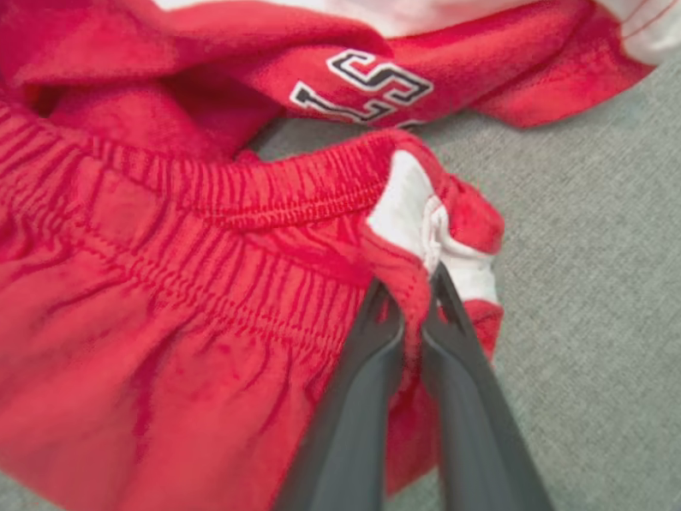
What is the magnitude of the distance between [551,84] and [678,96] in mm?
55

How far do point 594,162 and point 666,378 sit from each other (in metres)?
0.073

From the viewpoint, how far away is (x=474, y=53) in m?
0.110

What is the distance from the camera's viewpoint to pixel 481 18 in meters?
0.113

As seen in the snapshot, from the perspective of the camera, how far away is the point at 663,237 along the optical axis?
0.123 m

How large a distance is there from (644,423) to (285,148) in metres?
0.140

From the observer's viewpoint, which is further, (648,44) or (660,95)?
(660,95)

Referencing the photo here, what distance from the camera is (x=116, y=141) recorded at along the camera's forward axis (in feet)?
0.398

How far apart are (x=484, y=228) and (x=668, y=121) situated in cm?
8.4

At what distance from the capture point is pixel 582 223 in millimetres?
125

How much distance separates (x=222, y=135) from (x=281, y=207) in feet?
0.096

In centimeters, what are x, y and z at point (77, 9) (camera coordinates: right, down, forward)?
(-7.2, -6.8, 11.9)

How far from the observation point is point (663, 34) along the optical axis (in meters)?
0.098

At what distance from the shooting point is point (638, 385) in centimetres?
11.6

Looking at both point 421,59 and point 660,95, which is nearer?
point 421,59

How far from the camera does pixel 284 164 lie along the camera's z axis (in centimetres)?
12.4

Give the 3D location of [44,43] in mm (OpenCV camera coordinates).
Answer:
(-80, -58, 119)

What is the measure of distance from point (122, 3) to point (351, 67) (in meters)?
0.061

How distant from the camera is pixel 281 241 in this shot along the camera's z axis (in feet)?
0.404

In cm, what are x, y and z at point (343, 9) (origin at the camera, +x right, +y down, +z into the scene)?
(0.1, -7.1, 11.9)
